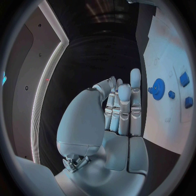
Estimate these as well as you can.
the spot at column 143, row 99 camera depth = 23 centimetres
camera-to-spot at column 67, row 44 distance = 117 centimetres
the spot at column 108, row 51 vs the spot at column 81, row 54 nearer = the spot at column 108, row 51
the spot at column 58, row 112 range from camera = 76 centimetres
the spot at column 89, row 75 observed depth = 74 centimetres
